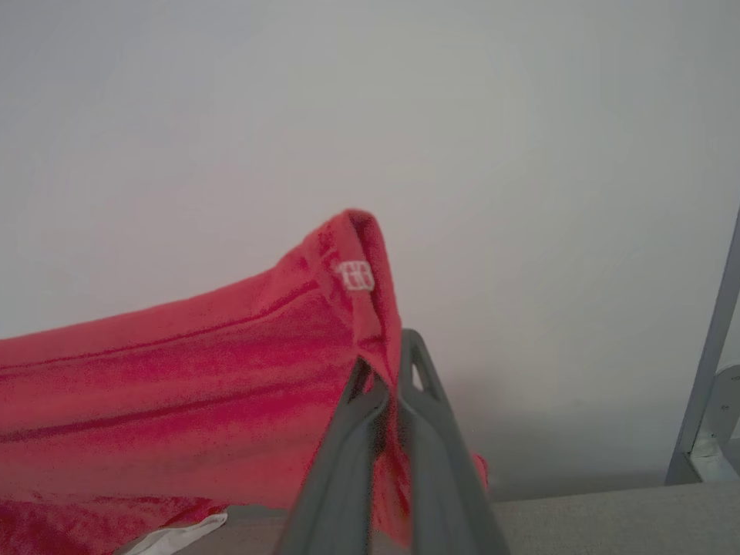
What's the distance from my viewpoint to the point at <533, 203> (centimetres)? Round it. 26 cm.
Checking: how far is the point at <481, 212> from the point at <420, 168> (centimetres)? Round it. 5 cm.
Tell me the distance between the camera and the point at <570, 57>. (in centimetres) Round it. 23 cm.
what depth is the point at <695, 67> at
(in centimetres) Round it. 23 cm.
